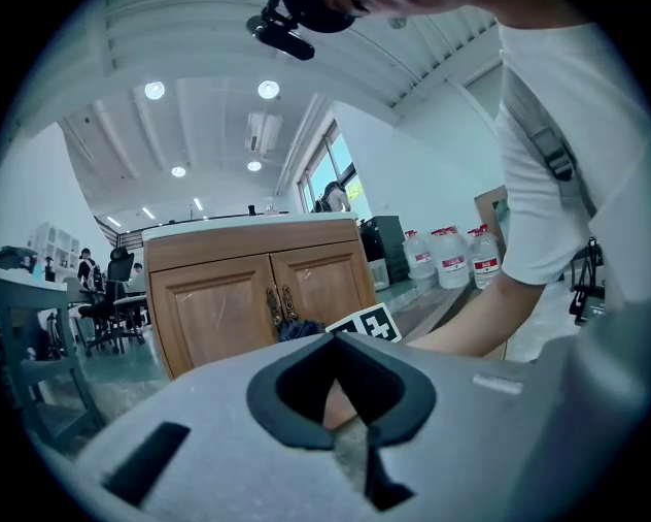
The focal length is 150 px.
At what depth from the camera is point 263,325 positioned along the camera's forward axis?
0.318 metres

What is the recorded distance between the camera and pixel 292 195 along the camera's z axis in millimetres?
6331

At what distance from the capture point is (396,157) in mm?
2178

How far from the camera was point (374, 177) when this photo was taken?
2680 mm

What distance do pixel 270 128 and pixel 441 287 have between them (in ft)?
19.332

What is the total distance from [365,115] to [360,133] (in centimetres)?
41.0

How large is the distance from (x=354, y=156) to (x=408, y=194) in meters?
1.581

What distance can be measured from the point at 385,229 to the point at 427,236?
52.7 centimetres

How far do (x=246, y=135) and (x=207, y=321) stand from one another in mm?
6202

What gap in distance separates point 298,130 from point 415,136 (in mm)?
3815

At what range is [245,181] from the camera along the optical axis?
19.402ft

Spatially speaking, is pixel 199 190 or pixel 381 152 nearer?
pixel 381 152

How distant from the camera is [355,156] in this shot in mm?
2916

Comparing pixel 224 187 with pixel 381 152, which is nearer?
pixel 381 152

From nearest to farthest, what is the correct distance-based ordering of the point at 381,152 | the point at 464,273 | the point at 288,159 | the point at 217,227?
the point at 217,227
the point at 464,273
the point at 381,152
the point at 288,159

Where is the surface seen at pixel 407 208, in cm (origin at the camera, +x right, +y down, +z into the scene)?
(133.4, -84.8, 227.5)

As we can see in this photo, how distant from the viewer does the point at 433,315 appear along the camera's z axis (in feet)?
2.392

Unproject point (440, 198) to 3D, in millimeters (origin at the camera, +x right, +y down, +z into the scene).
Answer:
(1607, -871, 1778)

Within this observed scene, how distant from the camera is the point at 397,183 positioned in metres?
2.311

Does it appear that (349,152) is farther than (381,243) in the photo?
Yes

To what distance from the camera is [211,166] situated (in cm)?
504.6

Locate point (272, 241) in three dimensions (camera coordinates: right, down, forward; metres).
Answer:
(-0.127, -0.045, 0.360)

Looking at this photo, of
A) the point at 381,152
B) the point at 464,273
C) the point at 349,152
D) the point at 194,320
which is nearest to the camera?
the point at 194,320
